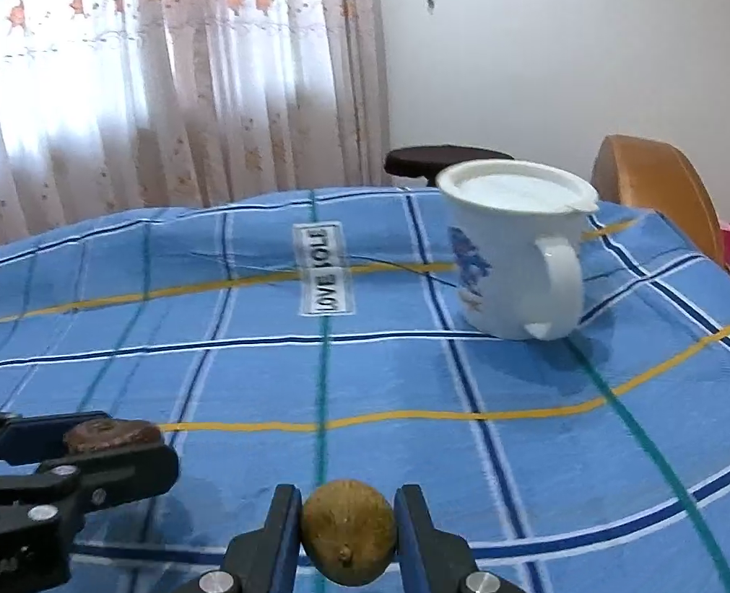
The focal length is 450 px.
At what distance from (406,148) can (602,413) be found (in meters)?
2.064

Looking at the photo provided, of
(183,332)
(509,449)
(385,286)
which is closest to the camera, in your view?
(509,449)

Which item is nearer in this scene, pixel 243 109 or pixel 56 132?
pixel 56 132

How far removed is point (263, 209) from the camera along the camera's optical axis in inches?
14.60

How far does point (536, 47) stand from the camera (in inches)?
74.43

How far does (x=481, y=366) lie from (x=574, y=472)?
0.091 metres

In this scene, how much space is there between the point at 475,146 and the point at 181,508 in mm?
2412

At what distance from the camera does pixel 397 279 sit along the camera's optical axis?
33.8 centimetres

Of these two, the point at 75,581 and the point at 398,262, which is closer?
the point at 75,581

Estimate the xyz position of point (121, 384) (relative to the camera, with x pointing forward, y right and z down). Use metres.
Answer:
(0.246, -0.154, 0.050)

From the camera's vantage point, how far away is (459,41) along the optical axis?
2.066 m

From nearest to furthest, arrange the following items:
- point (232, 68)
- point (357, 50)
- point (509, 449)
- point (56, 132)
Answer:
1. point (509, 449)
2. point (56, 132)
3. point (232, 68)
4. point (357, 50)

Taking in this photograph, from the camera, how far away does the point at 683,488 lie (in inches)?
5.52

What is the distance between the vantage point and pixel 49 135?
99.5 cm

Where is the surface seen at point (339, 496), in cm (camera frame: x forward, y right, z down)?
(10.3, -0.6, 5.0)

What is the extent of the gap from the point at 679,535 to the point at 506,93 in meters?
2.367

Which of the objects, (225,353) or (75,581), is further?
(225,353)

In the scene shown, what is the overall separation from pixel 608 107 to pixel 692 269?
210.6 centimetres

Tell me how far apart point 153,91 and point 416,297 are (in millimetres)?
1331

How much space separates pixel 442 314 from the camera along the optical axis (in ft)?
1.005

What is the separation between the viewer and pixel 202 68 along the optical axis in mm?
1342

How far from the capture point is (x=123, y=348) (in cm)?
28.4

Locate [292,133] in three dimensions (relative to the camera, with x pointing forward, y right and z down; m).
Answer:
(1.879, -0.312, -0.739)
